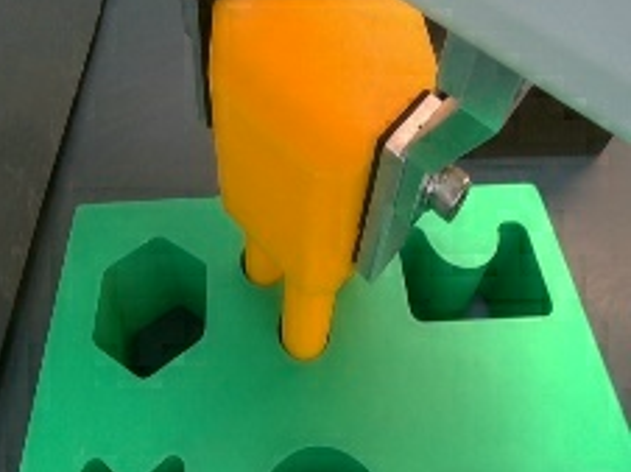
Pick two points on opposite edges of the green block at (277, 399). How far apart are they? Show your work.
Real span ≈ 22.3 cm
Opposite edges: (37, 399), (612, 399)
Apparent span = 612 - 37 = 575 px
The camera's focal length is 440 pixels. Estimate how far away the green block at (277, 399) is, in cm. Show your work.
Distance from the camera = focal length · real span / apparent span = 440 · 22.3 / 575 = 17.1 cm
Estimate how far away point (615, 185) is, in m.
0.275
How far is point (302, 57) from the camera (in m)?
0.120
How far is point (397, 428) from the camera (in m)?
0.163
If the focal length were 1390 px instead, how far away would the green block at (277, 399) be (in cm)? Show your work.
Distance from the camera = focal length · real span / apparent span = 1390 · 22.3 / 575 = 53.9 cm
